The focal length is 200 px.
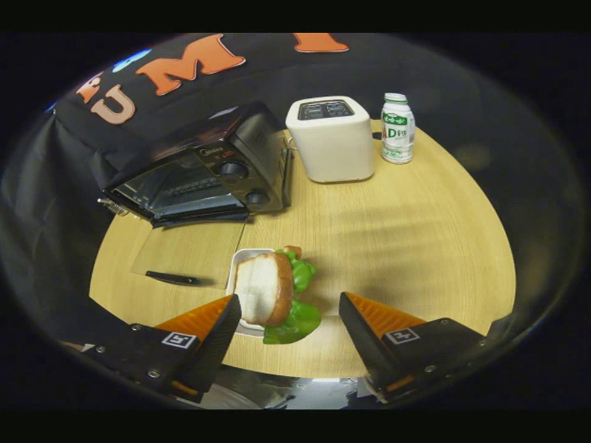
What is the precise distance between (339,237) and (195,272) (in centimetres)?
27.6

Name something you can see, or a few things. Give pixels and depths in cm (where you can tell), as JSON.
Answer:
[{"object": "small white tray", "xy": [250, 252]}, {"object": "black toaster oven", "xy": [202, 169]}, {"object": "round wooden desk", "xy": [412, 246], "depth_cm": 27.5}]

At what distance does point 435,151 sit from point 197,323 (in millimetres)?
544

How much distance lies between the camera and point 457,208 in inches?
11.21

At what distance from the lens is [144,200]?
38.7cm

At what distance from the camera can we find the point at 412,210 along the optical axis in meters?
0.307

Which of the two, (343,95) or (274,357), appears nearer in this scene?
(274,357)

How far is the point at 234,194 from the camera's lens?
11.80 inches

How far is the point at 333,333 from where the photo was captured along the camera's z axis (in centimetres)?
23.5

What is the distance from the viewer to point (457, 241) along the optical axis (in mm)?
256

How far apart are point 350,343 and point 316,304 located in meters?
0.084

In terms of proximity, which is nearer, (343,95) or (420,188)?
(420,188)

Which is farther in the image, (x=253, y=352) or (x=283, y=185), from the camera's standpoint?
(x=283, y=185)

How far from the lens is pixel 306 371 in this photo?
20.7cm

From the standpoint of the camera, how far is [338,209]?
0.342m

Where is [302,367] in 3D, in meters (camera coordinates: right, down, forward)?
(0.013, 0.236, 0.213)

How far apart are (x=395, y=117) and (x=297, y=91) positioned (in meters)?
0.409

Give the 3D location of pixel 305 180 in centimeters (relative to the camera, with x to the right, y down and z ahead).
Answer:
(2.1, -9.4, 39.6)
